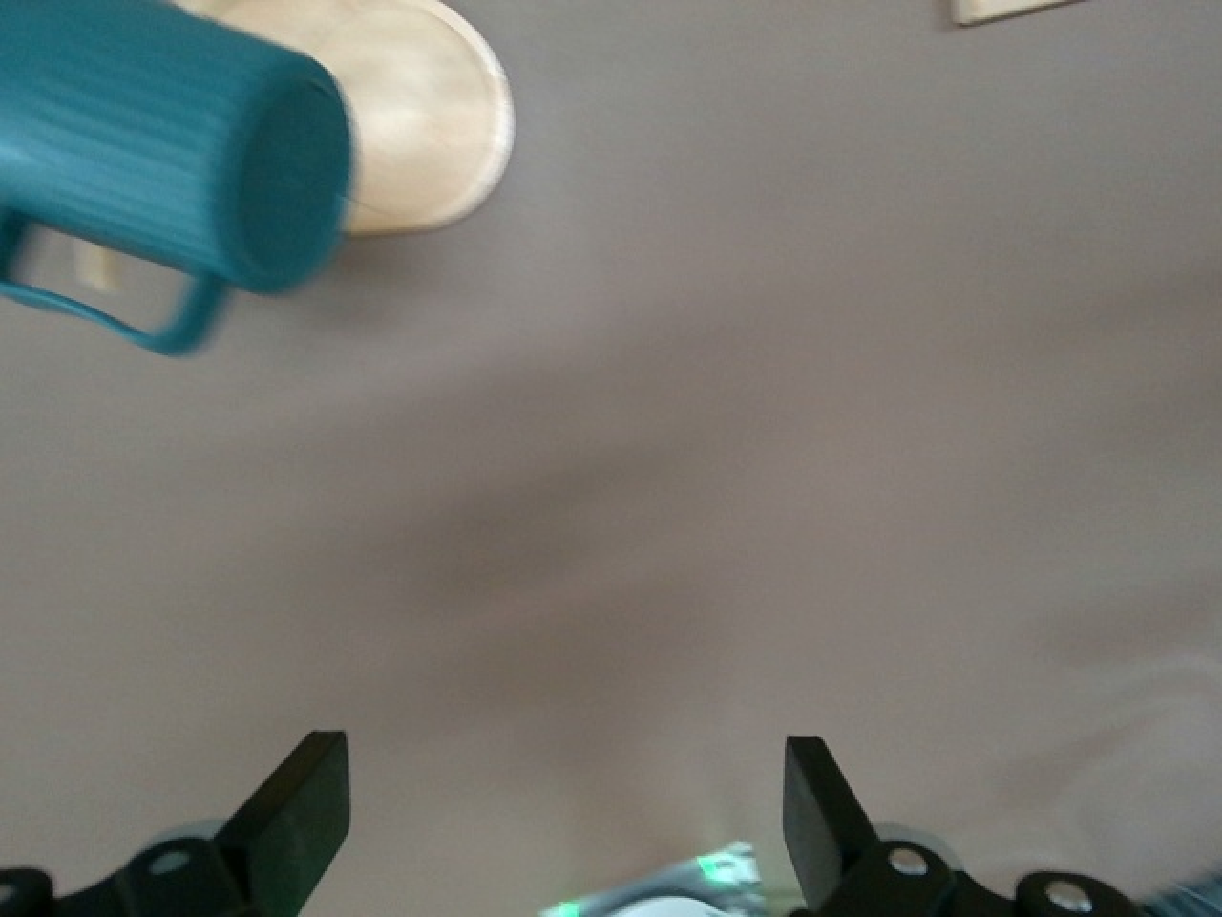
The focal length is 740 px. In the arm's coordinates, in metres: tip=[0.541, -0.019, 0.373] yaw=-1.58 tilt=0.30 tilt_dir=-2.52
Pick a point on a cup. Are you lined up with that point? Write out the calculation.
Cup: at (172, 138)
Going straight down, the gripper lands at: (504, 386)
Error right in the picture: about -0.103 m
Error up in the picture: about 0.137 m
Picture right, in the arm's axes = (cos(yaw), sin(yaw)) = (cos(-1.58), sin(-1.58)) = (-0.009, -1.000)
Picture up, in the arm's axes = (-sin(yaw), cos(yaw)) = (1.000, -0.009)
Move = error right * picture right + error up * picture up = -0.103 * (-0.009, -1.000) + 0.137 * (1.000, -0.009) = (0.138, 0.102) m
Target = tip + move = (0.541, -0.019) + (0.138, 0.102) = (0.679, 0.083) m
Length of the move = sqrt(0.138^2 + 0.102^2) = 0.172 m
Lined up (within 0.02 m)? 0.172 >= 0.02, so no
